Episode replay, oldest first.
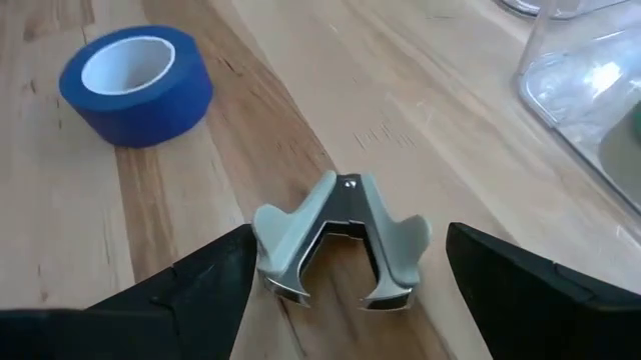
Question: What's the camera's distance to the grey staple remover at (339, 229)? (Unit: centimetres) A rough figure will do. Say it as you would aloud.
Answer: Eleven centimetres.

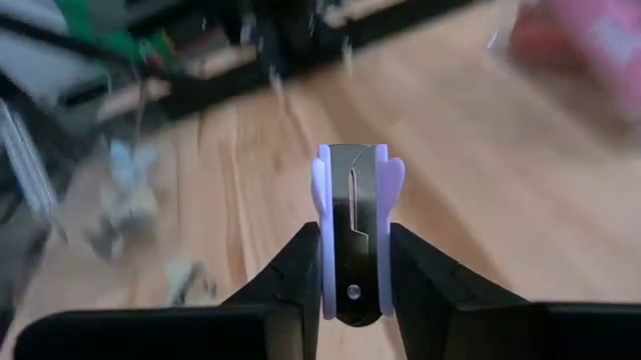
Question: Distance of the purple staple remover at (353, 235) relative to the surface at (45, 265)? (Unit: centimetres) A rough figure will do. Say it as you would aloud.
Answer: Thirty-nine centimetres.

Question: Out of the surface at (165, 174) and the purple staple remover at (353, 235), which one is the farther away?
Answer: The surface at (165, 174).

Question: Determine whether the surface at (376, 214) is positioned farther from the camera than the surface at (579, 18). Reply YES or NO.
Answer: NO.

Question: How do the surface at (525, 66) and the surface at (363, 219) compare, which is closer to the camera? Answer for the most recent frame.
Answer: The surface at (363, 219).

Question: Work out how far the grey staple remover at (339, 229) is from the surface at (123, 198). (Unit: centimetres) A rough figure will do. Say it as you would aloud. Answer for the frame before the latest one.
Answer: Nine centimetres.

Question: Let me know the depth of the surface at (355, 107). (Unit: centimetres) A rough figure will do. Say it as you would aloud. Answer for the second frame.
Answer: Thirty-eight centimetres.

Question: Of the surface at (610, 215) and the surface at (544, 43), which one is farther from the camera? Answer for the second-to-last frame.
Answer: The surface at (544, 43).

